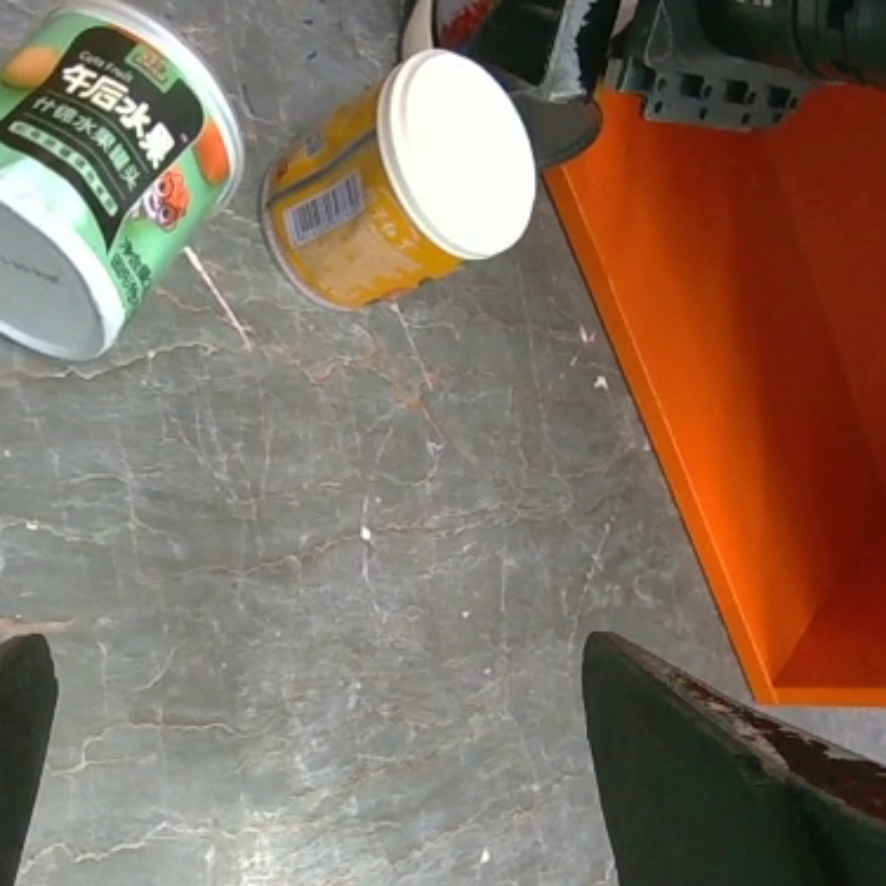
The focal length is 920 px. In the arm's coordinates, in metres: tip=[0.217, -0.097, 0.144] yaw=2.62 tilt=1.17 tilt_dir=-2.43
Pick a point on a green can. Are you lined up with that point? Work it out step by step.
Green can: at (48, 201)
Where the gripper would land if lowered vertically: (9, 672)
Error right in the picture ≈ -0.020 m (as if seen from straight overhead; perspective puts the point's pixel right of the landing spot)
Error up in the picture ≈ 0.105 m
Picture right, in the arm's axes = (cos(yaw), sin(yaw)) = (cos(2.62), sin(2.62)) = (-0.867, 0.498)
Picture up, in the arm's axes = (-sin(yaw), cos(yaw)) = (-0.498, -0.867)
Move = error right × picture right + error up × picture up = -0.020 × (-0.867, 0.498) + 0.105 × (-0.498, -0.867) = (-0.035, -0.101) m
New position = tip + move = (0.217, -0.097) + (-0.035, -0.101) = (0.182, -0.198) m
Distance to move = √((-0.035)² + (-0.101)²) = 0.107 m
Lined up (within 0.02 m)? 0.107 ≥ 0.02, so no
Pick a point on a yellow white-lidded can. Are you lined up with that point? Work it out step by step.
Yellow white-lidded can: at (415, 182)
Where the gripper would land if lowered vertically: (9, 672)
Error right in the picture ≈ 0.090 m
Error up in the picture ≈ 0.148 m
Picture right, in the arm's axes = (cos(yaw), sin(yaw)) = (cos(2.62), sin(2.62)) = (-0.867, 0.498)
Picture up, in the arm's axes = (-sin(yaw), cos(yaw)) = (-0.498, -0.867)
Move = error right × picture right + error up × picture up = 0.090 × (-0.867, 0.498) + 0.148 × (-0.498, -0.867) = (-0.152, -0.083) m
New position = tip + move = (0.217, -0.097) + (-0.152, -0.083) = (0.065, -0.180) m
Distance to move = √((-0.152)² + (-0.083)²) = 0.173 m
Lined up (within 0.02 m)? 0.173 ≥ 0.02, so no
